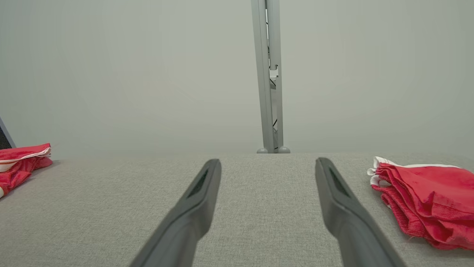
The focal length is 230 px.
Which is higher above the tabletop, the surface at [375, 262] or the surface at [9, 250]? the surface at [375, 262]
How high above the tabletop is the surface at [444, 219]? 3.5 cm
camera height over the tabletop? 20.4 cm
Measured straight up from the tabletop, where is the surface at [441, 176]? 1.6 cm
